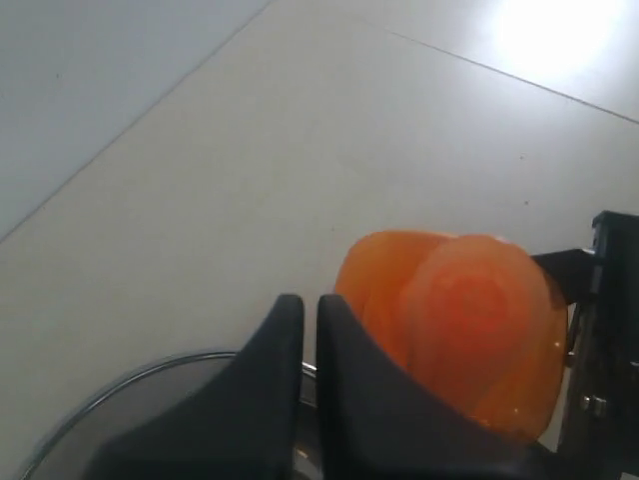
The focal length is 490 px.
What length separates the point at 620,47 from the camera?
2.255ft

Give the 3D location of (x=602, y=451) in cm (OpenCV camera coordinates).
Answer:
(11.6, 9.5, 20.2)

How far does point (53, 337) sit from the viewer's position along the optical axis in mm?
365

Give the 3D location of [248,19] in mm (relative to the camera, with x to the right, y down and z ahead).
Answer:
(-88, -250, 626)

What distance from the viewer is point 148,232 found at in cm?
42.7

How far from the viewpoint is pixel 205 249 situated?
423 millimetres

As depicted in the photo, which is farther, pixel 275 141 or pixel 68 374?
pixel 275 141

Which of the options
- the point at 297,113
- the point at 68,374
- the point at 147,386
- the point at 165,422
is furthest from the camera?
the point at 297,113

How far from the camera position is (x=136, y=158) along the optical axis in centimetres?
47.5

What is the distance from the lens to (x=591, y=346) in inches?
8.87

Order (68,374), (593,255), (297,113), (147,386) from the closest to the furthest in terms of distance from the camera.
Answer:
(593,255)
(147,386)
(68,374)
(297,113)

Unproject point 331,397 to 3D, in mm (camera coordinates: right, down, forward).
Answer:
(2, 31, 84)

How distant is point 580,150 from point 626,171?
50mm

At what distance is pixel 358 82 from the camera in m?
0.582

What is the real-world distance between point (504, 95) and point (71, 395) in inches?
21.30

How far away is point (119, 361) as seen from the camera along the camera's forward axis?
1.180ft

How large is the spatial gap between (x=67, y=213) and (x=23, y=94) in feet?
0.352

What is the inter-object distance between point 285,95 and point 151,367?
355mm

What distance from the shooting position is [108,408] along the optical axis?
272mm

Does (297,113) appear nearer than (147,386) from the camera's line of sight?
No

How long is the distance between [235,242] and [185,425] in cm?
37.3

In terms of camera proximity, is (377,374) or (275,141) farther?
(275,141)

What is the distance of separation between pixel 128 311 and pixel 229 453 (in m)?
0.361
